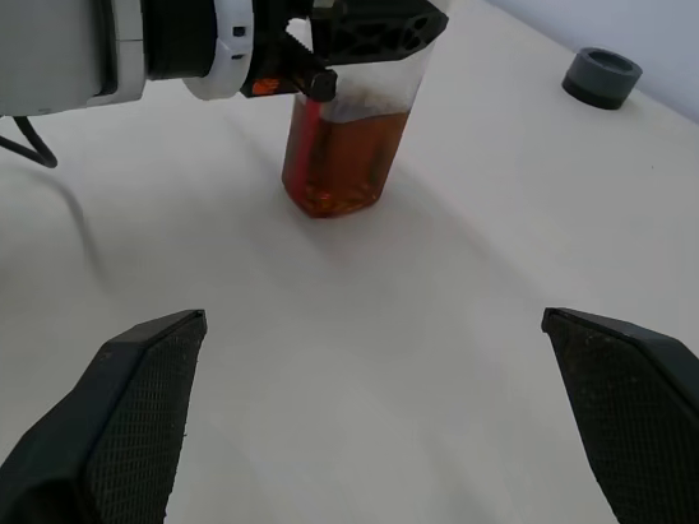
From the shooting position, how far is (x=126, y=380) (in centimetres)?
6.7

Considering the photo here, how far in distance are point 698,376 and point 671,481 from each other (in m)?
0.015

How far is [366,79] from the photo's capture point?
233mm

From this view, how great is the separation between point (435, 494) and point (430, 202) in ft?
0.620

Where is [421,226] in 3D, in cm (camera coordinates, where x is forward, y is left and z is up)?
(30.4, -4.3, 2.1)

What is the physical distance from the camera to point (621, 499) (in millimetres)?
78

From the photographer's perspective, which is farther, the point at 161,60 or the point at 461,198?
the point at 461,198

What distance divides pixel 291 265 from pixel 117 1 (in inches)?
5.63

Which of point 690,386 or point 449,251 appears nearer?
point 690,386

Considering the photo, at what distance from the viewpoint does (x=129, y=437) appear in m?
0.065

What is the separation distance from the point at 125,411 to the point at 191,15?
143 mm

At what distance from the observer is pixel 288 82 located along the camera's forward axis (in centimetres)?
21.0

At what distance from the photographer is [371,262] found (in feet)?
0.889

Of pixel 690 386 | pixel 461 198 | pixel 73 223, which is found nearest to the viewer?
pixel 690 386

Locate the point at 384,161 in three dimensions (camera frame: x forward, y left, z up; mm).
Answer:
(283, -19, 56)

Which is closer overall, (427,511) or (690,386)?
(690,386)

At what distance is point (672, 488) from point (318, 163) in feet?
0.730

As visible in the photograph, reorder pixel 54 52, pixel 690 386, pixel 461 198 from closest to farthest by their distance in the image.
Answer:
pixel 690 386
pixel 54 52
pixel 461 198

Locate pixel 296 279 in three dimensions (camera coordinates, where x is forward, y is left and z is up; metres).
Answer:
(0.250, 0.026, -0.009)

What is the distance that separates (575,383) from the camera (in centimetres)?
9.3

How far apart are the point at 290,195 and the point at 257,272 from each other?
0.213ft

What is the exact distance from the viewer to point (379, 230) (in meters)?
0.292

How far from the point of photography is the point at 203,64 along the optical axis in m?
0.179
